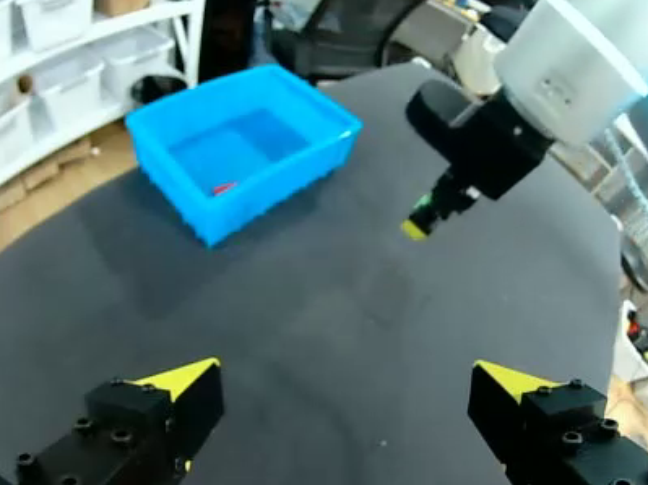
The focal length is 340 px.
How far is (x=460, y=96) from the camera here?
270mm

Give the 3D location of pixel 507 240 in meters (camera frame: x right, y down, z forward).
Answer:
(0.273, -0.002, 0.461)

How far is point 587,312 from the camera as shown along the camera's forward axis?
424 mm

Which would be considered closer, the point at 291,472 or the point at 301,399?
the point at 291,472

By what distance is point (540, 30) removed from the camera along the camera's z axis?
0.152 m

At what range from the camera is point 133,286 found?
0.931ft

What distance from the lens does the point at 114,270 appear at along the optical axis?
28.7cm

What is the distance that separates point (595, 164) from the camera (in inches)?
87.80

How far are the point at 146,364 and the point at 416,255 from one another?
0.311m

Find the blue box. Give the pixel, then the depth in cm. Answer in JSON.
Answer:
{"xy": [244, 148], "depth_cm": 42.2}

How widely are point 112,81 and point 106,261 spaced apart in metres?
1.300

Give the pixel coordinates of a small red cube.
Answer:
(220,188)

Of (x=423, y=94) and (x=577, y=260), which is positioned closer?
(x=423, y=94)

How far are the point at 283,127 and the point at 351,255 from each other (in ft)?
0.720

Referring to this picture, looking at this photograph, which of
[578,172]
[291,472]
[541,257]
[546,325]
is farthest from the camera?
[578,172]

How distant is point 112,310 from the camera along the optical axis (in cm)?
26.4

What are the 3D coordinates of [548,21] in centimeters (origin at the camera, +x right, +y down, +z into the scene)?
(13.5, -13.7, 14.4)

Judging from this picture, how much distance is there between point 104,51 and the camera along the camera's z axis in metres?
1.109

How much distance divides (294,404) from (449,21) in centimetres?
247.0
